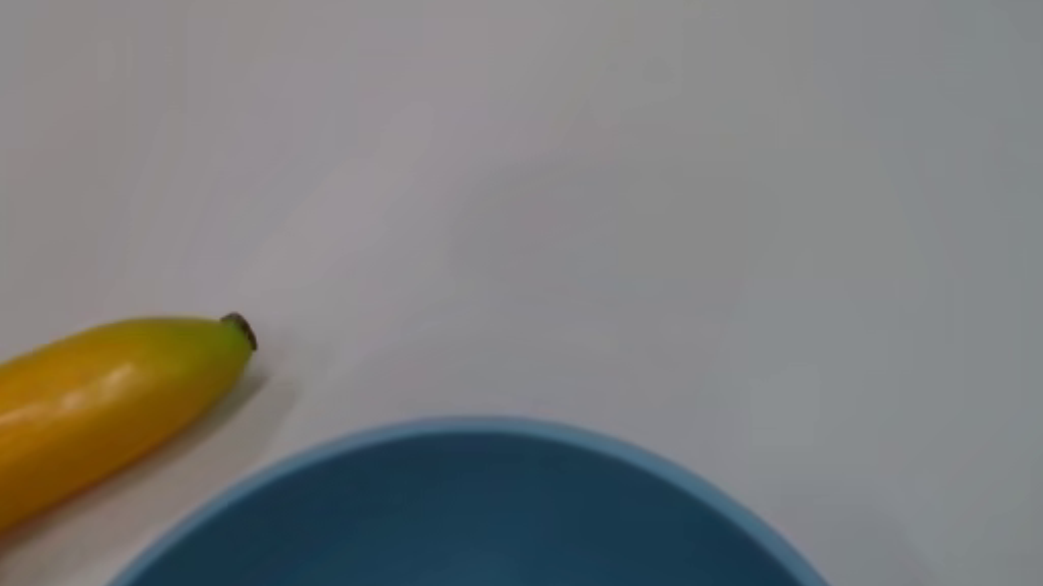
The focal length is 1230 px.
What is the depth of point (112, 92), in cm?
44.3
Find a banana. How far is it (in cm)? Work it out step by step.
Pixel: (64, 414)
Opposite edges: (56, 342), (123, 465)
Apparent span = √((123 - 56)² + (465 - 342)²) = 140 px
Actual span ≈ 3.6 cm
Distance = focal length · actual span / apparent span = 1230 · 3.6 / 140 = 31.6 cm
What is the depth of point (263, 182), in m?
0.409
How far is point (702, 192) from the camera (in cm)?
39.6
